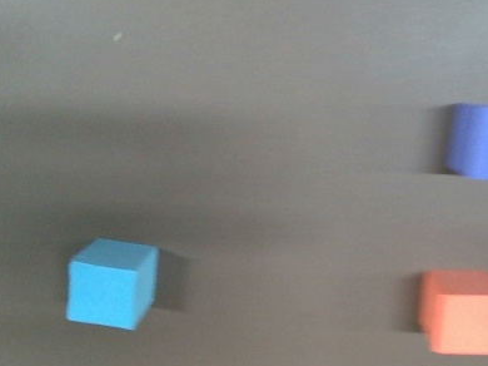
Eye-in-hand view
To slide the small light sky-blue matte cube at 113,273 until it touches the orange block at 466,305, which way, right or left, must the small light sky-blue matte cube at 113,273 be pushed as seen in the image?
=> right
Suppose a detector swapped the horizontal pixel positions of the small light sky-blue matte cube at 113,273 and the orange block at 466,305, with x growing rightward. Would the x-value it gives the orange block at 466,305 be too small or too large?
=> too small
